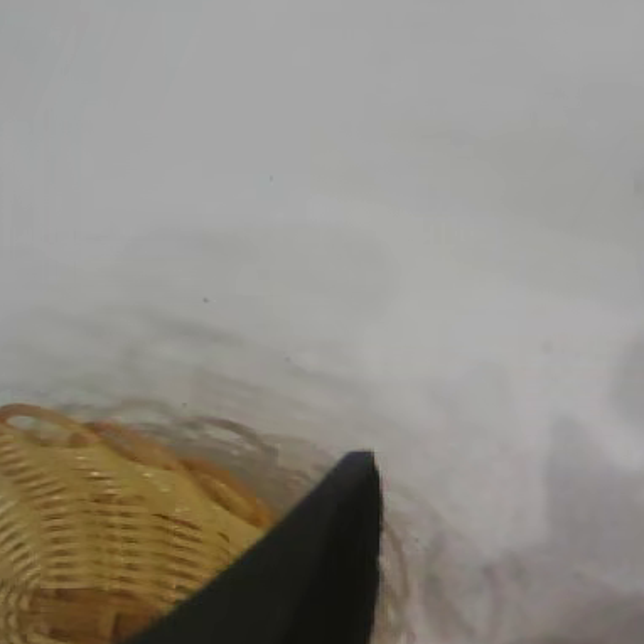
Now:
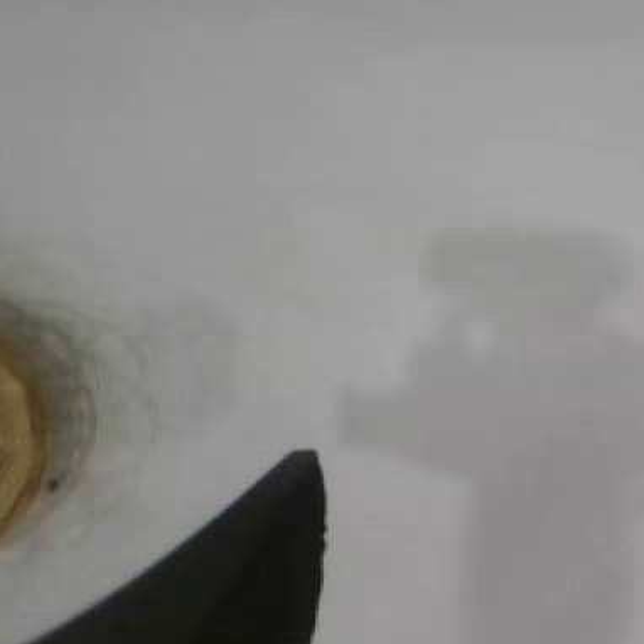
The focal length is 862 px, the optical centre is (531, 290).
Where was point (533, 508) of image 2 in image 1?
out of view
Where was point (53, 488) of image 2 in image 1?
out of view
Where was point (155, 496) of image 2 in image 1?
out of view
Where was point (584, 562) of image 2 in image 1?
out of view
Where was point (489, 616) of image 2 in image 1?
out of view
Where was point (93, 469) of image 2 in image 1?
out of view
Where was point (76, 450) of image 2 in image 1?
out of view
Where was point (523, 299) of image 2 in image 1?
out of view
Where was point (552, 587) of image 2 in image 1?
out of view
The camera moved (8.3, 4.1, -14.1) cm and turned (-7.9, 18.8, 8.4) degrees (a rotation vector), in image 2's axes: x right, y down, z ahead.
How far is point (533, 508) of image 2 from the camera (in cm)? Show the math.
Same point in image 1: out of view, so can't triangulate
Depth by eye ≈ 38.6 cm
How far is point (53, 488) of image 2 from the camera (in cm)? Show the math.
Same point in image 1: out of view, so can't triangulate
Depth by eye ≈ 38.5 cm
